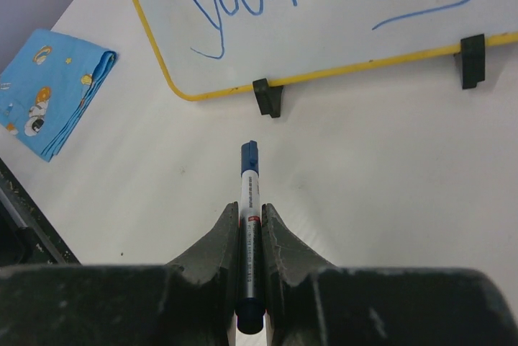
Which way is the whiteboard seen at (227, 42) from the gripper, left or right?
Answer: Left.
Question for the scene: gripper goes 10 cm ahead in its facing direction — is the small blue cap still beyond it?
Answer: No.
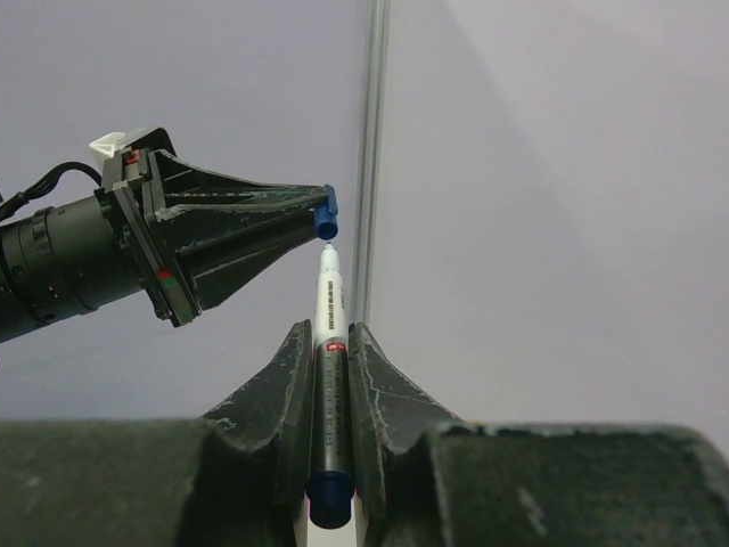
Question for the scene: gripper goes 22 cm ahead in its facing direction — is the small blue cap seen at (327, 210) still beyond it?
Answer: No.
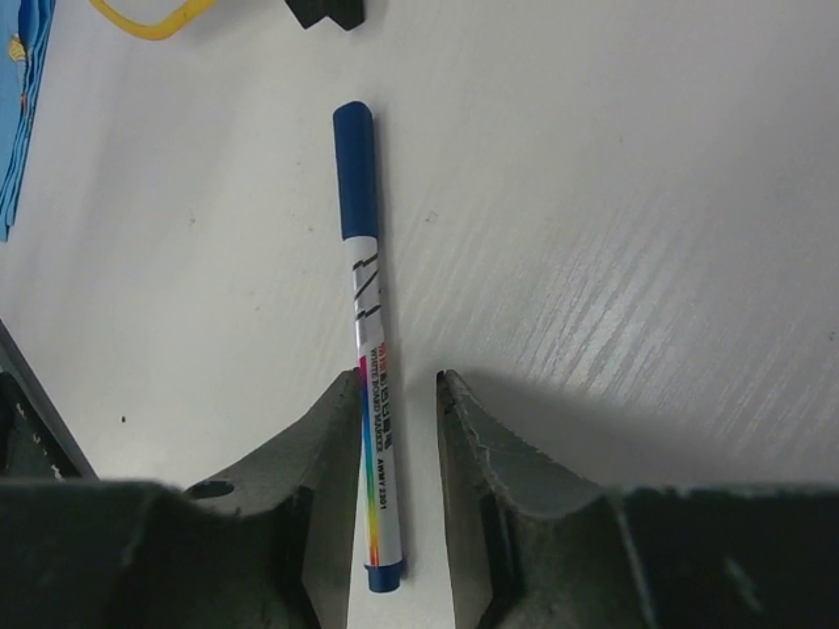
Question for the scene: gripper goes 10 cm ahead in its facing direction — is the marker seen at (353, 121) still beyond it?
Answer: No.
